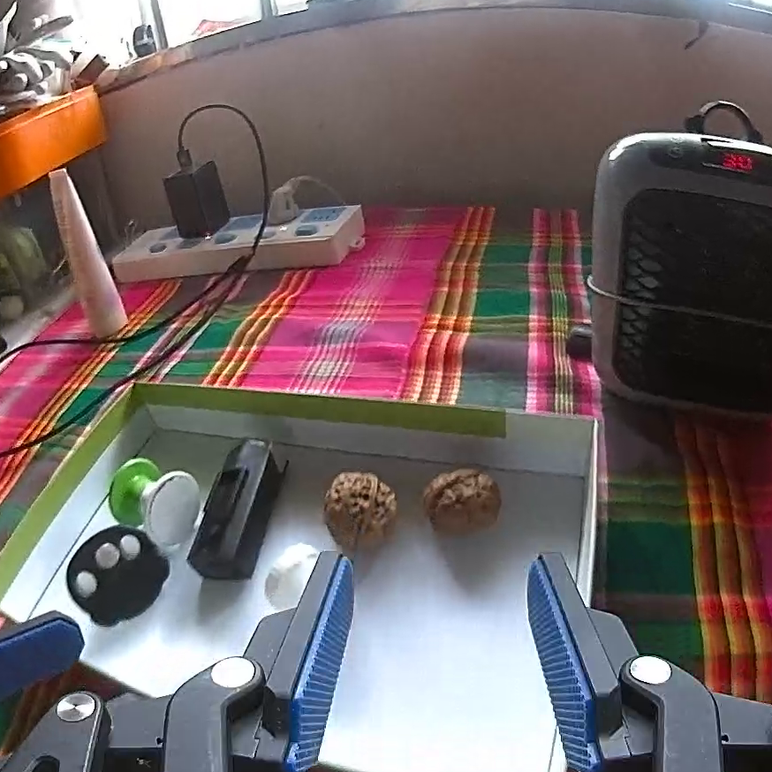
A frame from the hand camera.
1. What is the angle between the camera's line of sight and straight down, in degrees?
53
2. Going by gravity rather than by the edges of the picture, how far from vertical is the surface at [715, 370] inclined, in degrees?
2
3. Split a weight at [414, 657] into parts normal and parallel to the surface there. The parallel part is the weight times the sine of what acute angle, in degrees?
1
